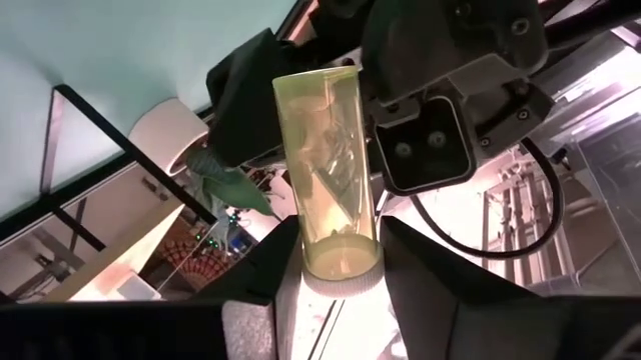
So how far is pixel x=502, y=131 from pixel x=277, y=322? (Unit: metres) 0.193 metres
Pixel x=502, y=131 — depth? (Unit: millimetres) 202 millimetres
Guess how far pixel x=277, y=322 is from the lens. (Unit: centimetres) 6.5 centimetres
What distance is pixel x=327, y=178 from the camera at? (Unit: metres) 0.088 metres
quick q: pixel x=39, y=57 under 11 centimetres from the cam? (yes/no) No
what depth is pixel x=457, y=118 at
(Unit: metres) 0.160 metres
